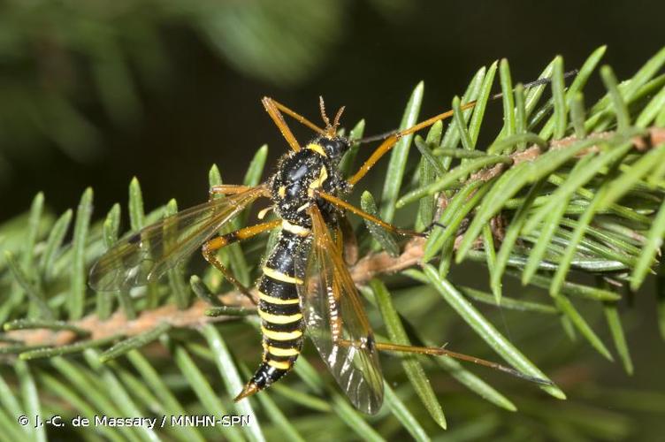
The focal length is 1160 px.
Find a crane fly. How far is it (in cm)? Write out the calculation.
Position in the image: (291, 263)
Endpoints: (195, 207), (546, 380)
Apparent size = sqrt((546 - 195)**2 + (380 - 207)**2) = 391 px
Real size ~ 2.8 cm
Distance from the camera = focal length * real size / apparent size = 1160 * 2.8 / 391 = 8.3 cm
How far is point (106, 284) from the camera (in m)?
0.080
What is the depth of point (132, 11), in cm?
11.6
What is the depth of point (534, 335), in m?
0.099
